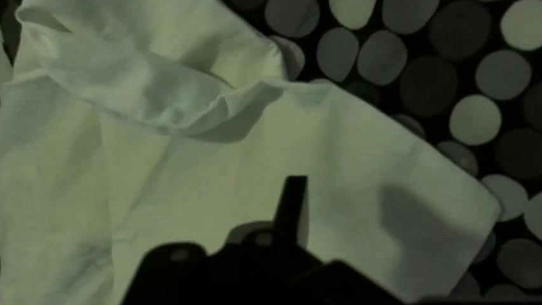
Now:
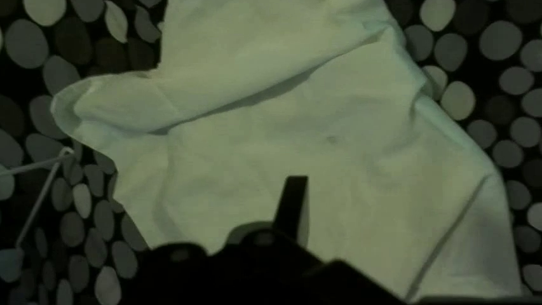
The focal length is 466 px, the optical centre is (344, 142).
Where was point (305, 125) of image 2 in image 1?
hidden
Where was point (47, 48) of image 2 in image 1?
out of view
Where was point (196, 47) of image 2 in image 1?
[24, 184]
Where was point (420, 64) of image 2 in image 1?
hidden
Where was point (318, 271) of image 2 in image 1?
on the gripper
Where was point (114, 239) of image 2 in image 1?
out of view
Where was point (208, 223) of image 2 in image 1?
out of view
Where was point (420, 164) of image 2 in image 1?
out of view
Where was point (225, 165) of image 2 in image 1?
out of view
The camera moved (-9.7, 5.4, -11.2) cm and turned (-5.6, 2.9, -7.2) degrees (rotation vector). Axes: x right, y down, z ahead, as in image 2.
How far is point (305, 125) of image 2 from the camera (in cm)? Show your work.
In image 1: hidden, so can't triangulate
Estimated depth ≈ 40.1 cm
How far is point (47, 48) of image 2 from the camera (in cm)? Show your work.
In image 1: out of view, so can't triangulate
Estimated depth ≈ 53.2 cm
